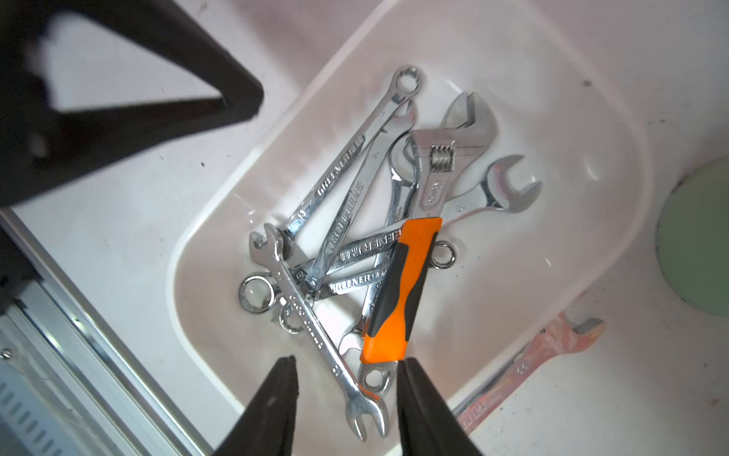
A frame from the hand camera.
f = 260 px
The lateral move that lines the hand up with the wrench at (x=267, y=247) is 6.8 cm left.
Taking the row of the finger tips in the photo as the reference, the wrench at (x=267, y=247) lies above it.
